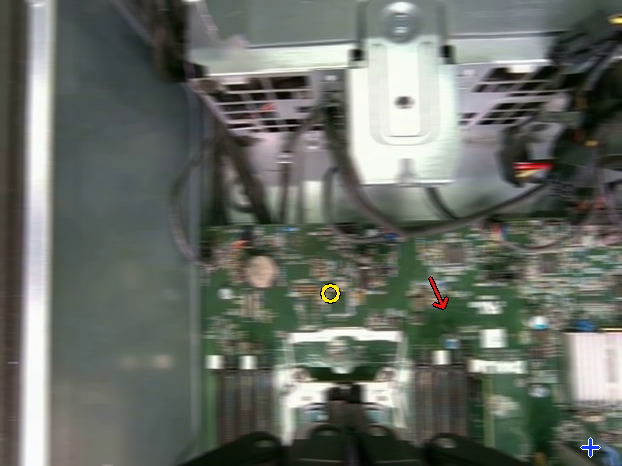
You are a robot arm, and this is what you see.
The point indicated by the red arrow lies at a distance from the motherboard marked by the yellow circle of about 2.8 in.
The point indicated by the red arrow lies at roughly 9.5 in from the camera.
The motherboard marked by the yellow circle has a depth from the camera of 9.7 in.
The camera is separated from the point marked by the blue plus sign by 9.1 in.
